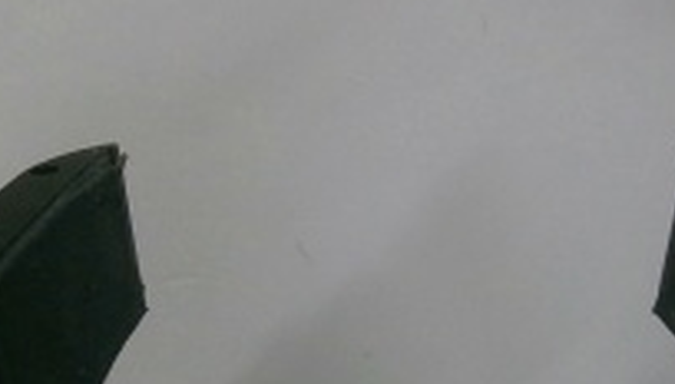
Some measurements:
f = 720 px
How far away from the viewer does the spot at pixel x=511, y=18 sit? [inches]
That's 7.7 inches.
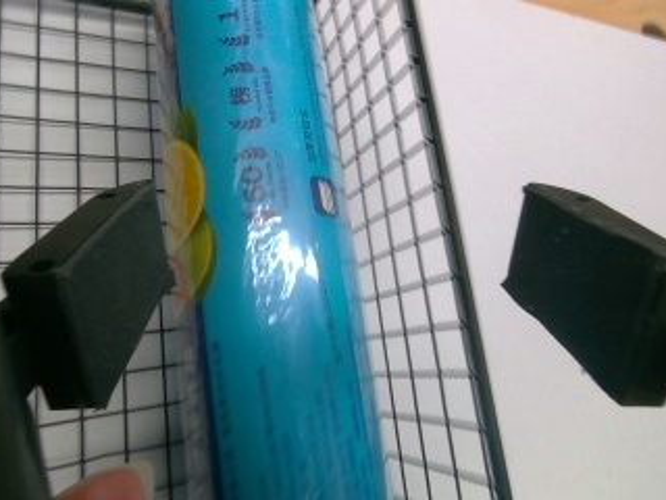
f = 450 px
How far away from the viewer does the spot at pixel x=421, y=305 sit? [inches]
That's 8.0 inches.
